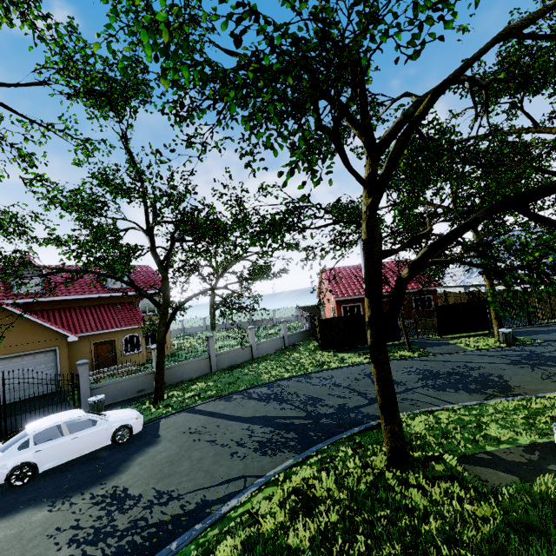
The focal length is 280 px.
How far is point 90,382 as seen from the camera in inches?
734

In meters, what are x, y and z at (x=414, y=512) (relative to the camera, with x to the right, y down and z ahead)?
(2.74, 4.70, 5.56)

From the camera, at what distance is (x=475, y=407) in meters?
10.0

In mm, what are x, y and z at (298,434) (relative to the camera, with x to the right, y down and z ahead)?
(695, 5337, 9461)

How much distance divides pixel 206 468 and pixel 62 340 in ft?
46.5

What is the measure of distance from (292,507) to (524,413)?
27.2ft

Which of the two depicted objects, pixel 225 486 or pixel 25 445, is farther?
pixel 25 445

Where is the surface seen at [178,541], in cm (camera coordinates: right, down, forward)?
(-205, 544, 574)

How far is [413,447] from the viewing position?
7922 mm

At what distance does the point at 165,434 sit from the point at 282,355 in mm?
11937

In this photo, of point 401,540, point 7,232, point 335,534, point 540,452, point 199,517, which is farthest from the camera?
point 7,232

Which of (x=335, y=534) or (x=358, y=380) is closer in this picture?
(x=335, y=534)

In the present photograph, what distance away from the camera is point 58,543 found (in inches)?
237

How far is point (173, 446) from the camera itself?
9586mm

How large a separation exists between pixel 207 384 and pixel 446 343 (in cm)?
1632

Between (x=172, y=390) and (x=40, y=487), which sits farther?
(x=172, y=390)

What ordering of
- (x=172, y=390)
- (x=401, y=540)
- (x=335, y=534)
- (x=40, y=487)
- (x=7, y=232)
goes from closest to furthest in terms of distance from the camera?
(x=401, y=540)
(x=335, y=534)
(x=40, y=487)
(x=7, y=232)
(x=172, y=390)

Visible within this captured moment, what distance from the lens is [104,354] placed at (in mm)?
21734

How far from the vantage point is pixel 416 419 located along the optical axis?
952cm

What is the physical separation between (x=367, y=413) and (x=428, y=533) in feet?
18.3

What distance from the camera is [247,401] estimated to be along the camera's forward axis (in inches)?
513

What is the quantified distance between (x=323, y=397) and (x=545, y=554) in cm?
852

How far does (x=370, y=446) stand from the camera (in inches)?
318
